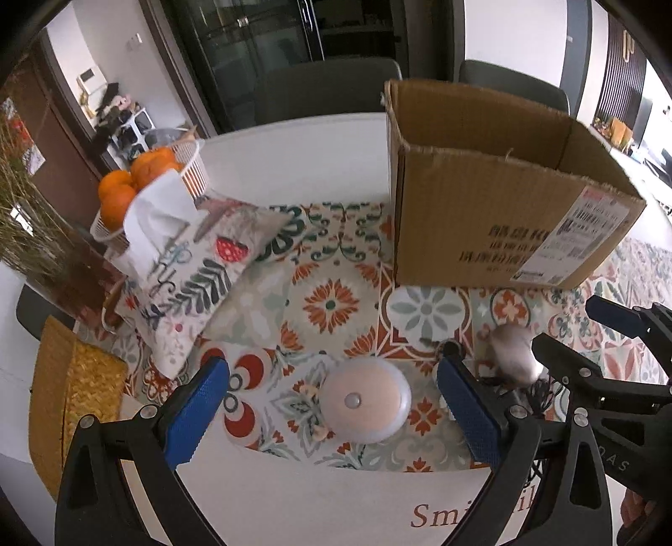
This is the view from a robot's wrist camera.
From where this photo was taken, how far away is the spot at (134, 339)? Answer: Somewhere near 27.4 cm.
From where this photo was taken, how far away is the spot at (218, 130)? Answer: Somewhere near 140.1 cm.
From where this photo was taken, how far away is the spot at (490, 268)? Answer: Somewhere near 20.1 cm.
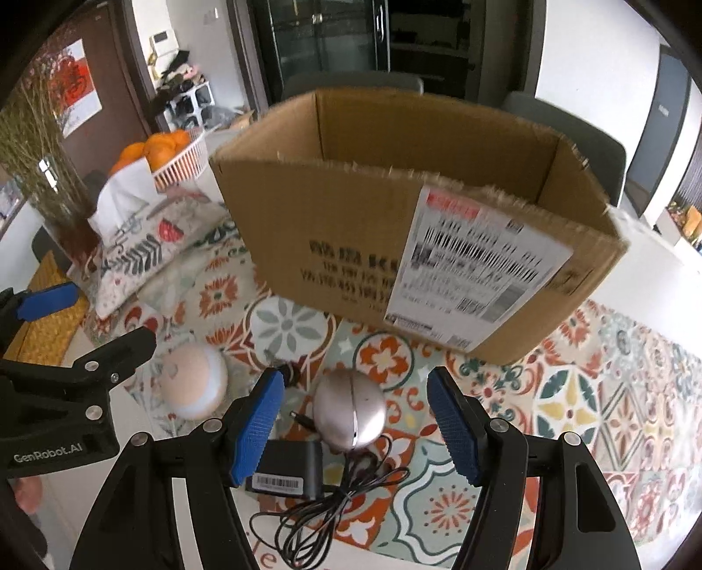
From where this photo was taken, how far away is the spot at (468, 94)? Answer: Somewhere near 104.2 cm.
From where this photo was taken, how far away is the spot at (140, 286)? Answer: Somewhere near 27.7 cm.
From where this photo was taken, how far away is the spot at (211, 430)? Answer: Somewhere near 7.1 cm.
